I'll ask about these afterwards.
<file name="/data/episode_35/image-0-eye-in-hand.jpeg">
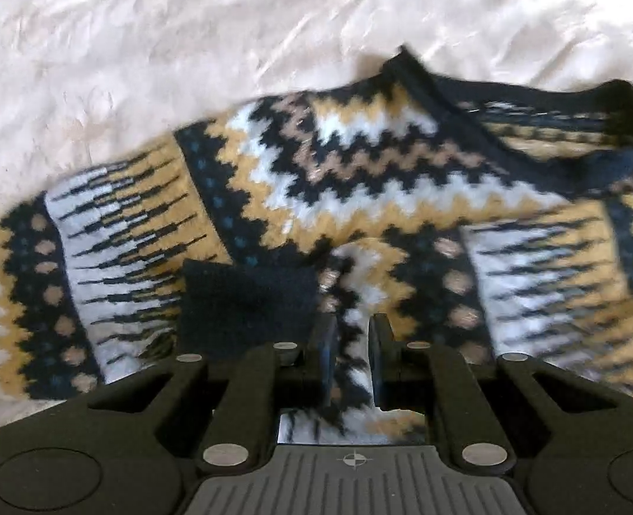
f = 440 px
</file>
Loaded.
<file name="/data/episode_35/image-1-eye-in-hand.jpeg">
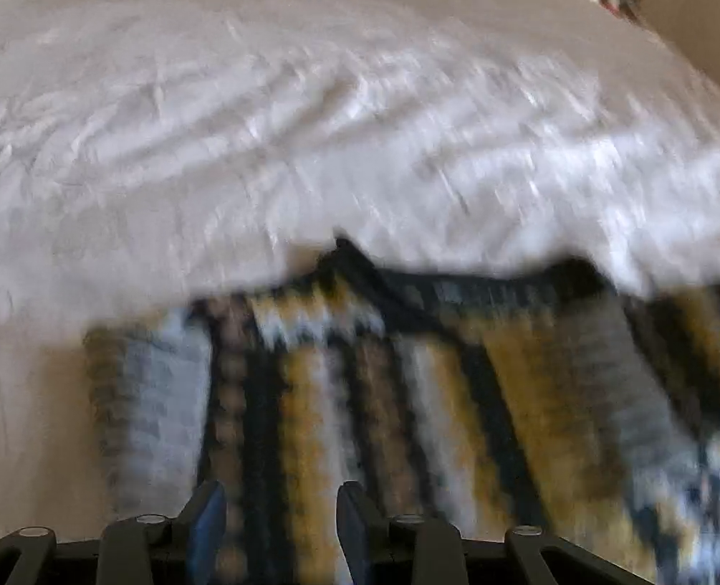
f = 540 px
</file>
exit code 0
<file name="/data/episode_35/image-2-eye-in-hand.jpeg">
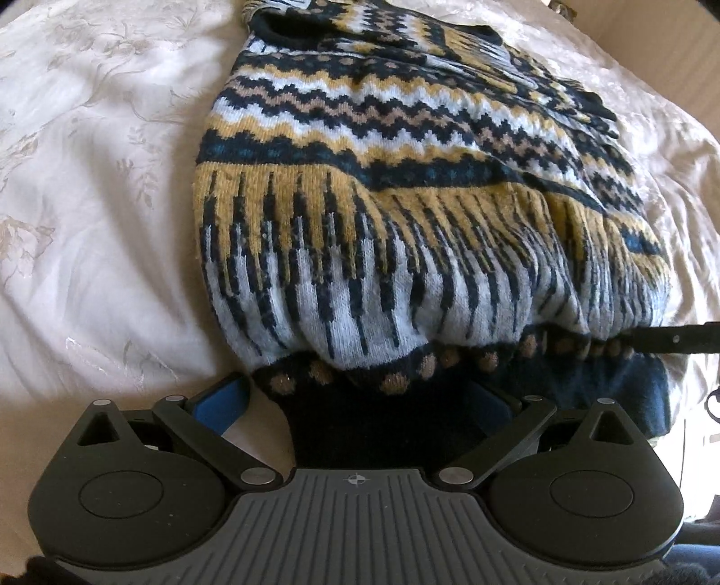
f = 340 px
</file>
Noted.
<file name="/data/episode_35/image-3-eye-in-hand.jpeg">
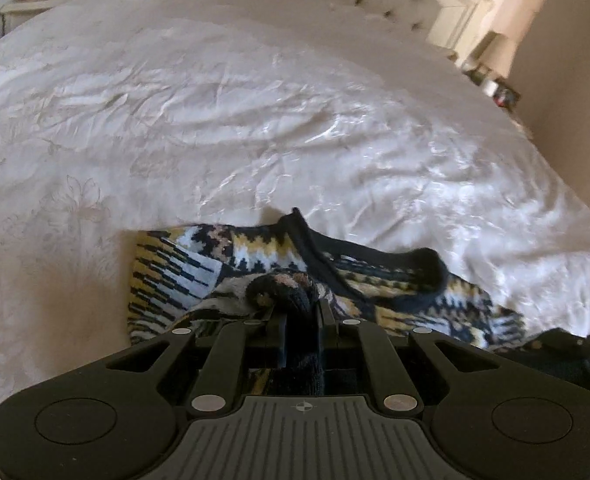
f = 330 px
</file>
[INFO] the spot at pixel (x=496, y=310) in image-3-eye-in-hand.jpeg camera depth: 0.35 meters.
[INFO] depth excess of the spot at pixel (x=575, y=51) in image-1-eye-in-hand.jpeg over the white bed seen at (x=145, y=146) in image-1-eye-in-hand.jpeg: 0.41 meters.
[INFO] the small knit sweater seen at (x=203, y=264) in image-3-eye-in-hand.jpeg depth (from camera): 0.26 meters.
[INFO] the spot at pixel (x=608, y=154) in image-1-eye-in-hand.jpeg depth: 0.52 meters.
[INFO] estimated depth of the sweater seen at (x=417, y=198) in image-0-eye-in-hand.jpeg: 0.21 meters.
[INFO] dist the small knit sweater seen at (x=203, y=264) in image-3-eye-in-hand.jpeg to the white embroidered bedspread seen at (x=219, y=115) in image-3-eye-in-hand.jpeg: 0.26 meters.
